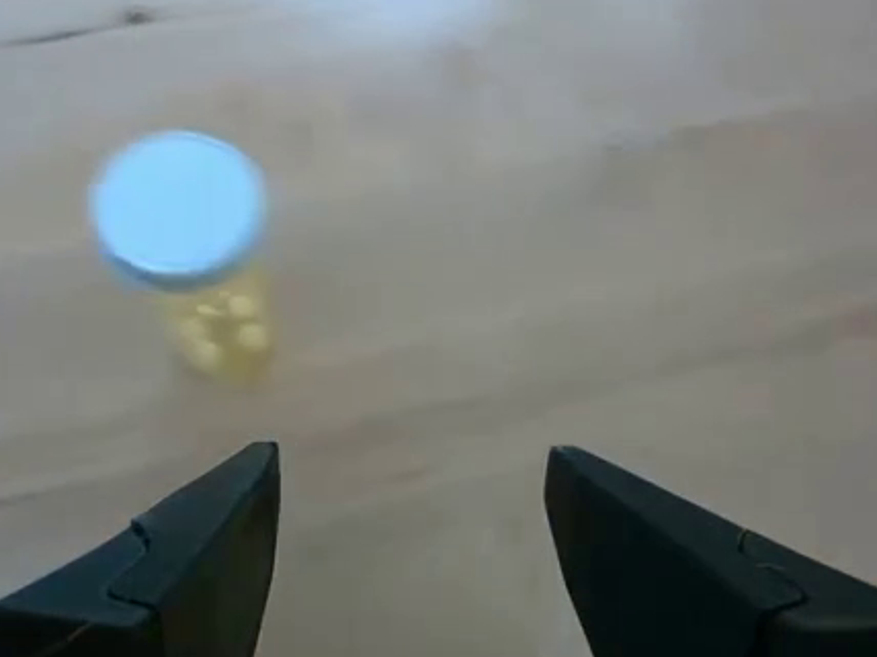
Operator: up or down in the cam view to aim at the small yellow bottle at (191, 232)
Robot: Up
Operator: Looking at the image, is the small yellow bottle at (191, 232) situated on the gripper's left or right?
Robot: Left
